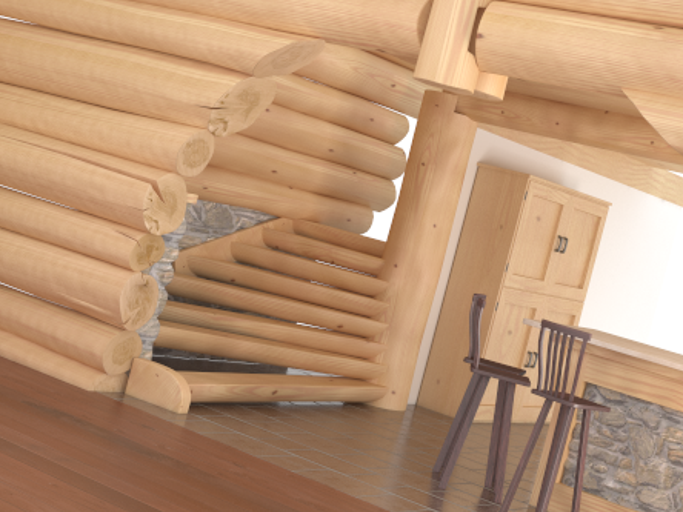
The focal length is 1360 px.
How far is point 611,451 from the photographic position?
30.6 feet

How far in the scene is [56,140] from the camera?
1048 centimetres

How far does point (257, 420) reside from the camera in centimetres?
1024

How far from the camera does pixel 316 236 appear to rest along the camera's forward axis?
42.7 ft

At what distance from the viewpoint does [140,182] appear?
9745 mm

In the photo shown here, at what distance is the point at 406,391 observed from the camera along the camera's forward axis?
12.5m

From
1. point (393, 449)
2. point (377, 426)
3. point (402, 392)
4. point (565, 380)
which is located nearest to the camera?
point (565, 380)

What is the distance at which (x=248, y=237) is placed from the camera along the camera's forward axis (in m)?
12.7

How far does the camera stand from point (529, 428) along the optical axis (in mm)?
13466

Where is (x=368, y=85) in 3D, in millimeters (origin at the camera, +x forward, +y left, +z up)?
(13308, -266, 1665)

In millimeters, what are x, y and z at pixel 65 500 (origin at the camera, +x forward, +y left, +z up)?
(6821, 1333, -1188)

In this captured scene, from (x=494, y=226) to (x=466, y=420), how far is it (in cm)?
380

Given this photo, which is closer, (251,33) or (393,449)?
(251,33)

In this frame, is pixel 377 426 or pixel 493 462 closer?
pixel 493 462

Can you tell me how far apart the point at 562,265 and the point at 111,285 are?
18.0 feet

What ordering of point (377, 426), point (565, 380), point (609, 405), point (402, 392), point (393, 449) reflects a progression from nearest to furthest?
1. point (565, 380)
2. point (609, 405)
3. point (393, 449)
4. point (377, 426)
5. point (402, 392)

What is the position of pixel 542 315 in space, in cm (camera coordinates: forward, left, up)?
(1350, -200, -60)

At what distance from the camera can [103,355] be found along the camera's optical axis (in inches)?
385

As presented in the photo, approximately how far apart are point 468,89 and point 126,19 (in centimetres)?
297

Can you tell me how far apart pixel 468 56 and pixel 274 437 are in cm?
313

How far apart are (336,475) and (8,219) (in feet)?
11.2

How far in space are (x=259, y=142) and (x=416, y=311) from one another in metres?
2.09

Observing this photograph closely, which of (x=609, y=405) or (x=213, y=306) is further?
(x=213, y=306)
